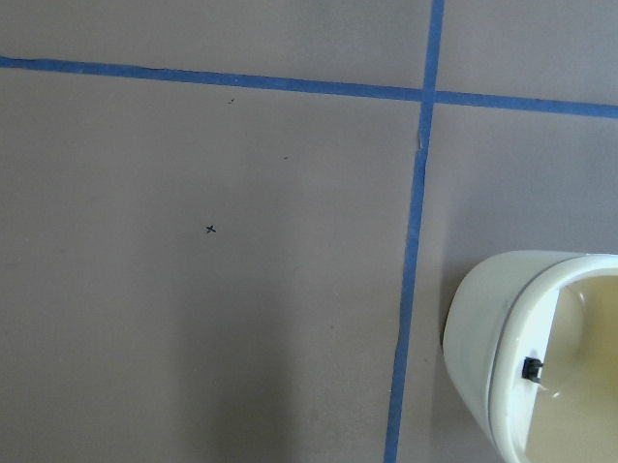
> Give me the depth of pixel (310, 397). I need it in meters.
0.367
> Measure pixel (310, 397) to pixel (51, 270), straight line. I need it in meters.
0.235
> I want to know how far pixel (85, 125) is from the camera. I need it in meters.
0.363
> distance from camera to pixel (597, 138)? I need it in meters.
0.363
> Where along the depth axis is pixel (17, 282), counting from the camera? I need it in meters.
0.366
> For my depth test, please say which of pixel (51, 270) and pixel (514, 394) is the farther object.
pixel (51, 270)
